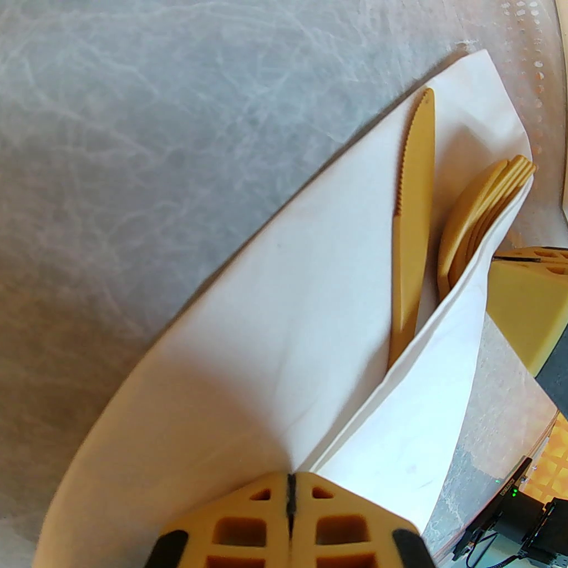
[request] How would you describe where the napkin near (269, 375) is, relative to the fingers, on all three gripper axes in inches? Answer in a sentence.
[reply] The hand-frame displacement from the fingertips to the napkin near (269, 375) is 0.1 in to the right, 1.3 in up and 0.0 in back.
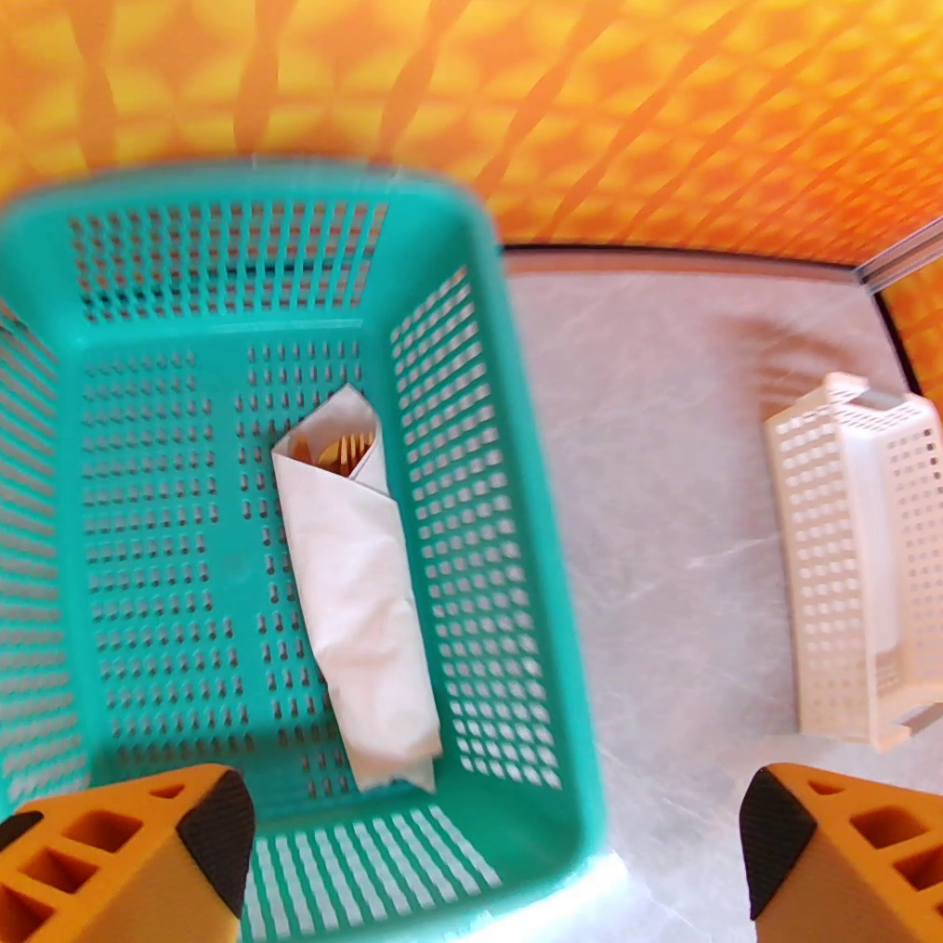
[request] How would you describe where the teal basket near (152, 323) is, relative to the fingers, on all three gripper axes in inches? Answer in a sentence.
[reply] The hand-frame displacement from the fingertips to the teal basket near (152, 323) is 6.6 in to the left, 0.9 in up and 10.4 in forward.
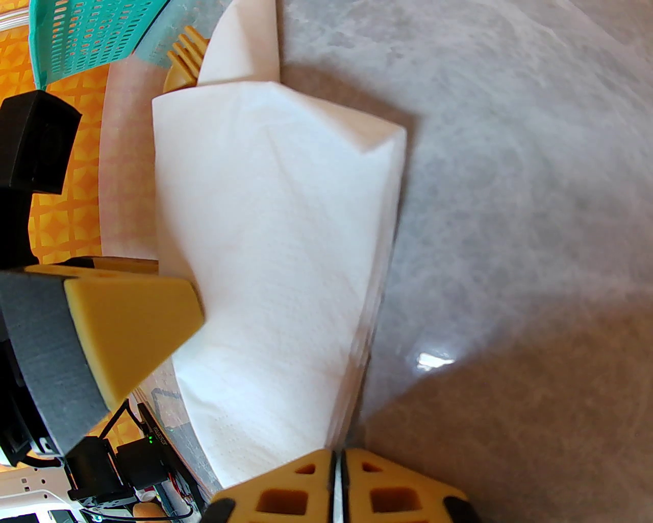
[request] How would you describe where the napkin near (277, 184) is, relative to the fingers, on all three gripper axes in inches? Answer in a sentence.
[reply] The hand-frame displacement from the fingertips to the napkin near (277, 184) is 0.6 in to the left, 2.7 in up and 0.8 in forward.
